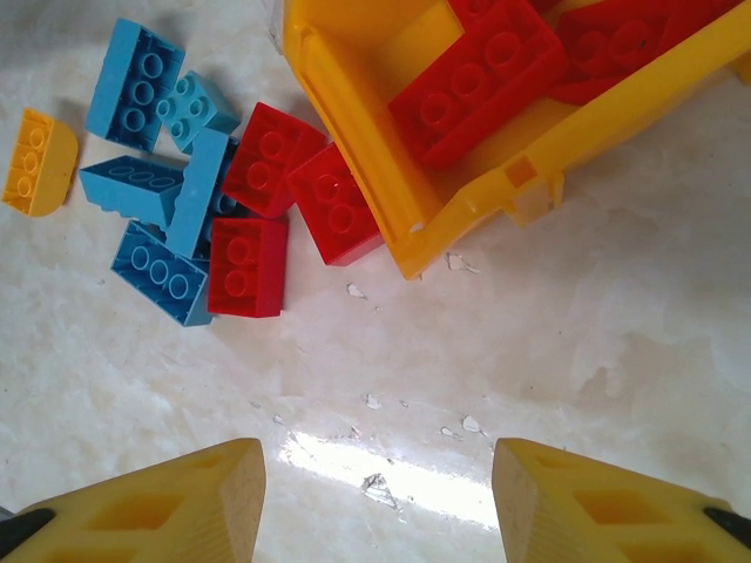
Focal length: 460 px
(1) In Hebrew reading order, which of the red lego at x=277, y=143 or the blue brick at x=142, y=65 would be read first?
Solution: the red lego
(2) Would a robot be mistaken if it reported that the blue brick at x=142, y=65 appears left of the red lego at x=277, y=143 in the camera image?
Solution: no
